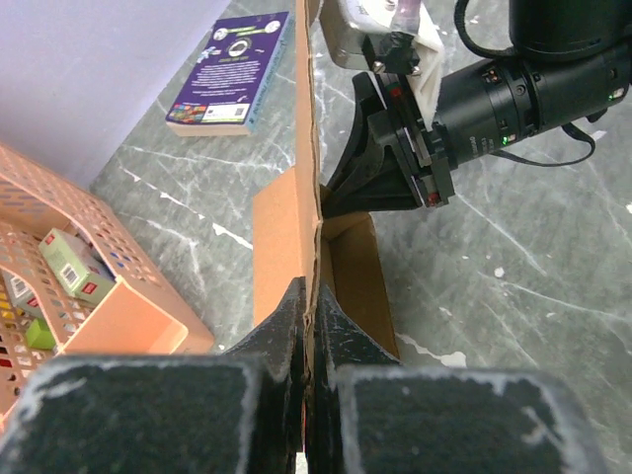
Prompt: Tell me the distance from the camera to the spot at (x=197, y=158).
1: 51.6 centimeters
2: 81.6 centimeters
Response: 1

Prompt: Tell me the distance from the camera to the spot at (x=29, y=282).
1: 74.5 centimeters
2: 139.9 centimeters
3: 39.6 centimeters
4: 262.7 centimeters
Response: 3

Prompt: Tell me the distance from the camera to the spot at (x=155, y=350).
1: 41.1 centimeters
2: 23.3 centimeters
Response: 1

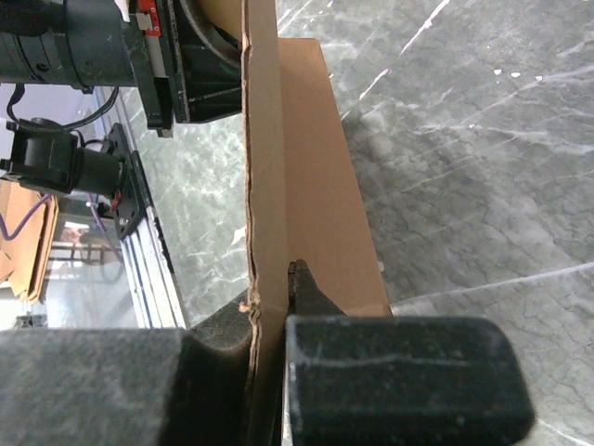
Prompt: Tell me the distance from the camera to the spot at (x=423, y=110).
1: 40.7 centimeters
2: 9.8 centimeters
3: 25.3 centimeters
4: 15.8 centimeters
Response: 3

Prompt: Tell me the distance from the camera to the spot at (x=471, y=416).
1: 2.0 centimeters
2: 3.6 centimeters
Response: 2

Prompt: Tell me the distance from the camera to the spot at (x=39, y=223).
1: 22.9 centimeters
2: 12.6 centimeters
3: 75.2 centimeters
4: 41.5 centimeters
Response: 3

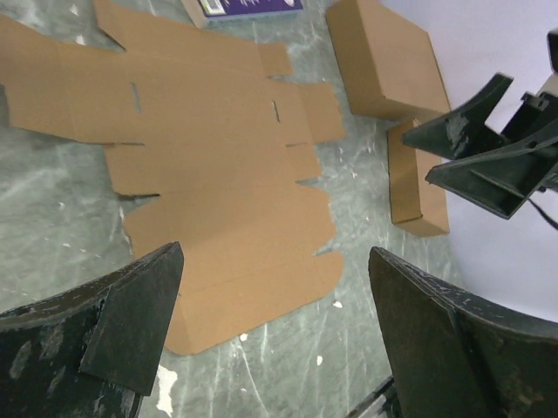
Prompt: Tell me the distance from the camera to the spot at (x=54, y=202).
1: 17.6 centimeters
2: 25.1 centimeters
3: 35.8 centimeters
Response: 2

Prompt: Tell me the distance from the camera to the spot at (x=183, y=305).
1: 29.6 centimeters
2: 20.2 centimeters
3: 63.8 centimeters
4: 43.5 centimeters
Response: 1

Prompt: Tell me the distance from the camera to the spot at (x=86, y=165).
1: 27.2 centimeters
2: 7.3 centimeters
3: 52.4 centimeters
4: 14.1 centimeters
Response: 1

